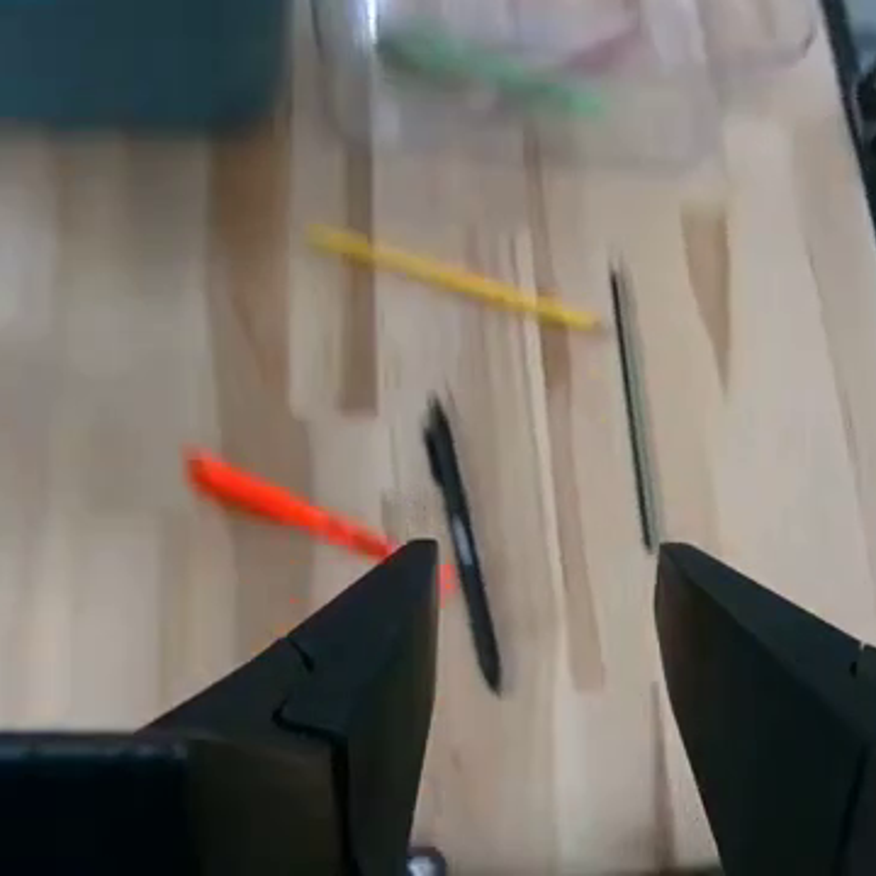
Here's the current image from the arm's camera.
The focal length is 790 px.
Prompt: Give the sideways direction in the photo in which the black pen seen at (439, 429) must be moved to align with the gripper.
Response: Right.

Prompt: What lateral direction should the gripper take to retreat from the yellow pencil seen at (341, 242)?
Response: Right.

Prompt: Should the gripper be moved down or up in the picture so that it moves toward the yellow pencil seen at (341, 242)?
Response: Up.

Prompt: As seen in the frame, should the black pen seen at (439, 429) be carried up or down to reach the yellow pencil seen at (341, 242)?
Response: Up.

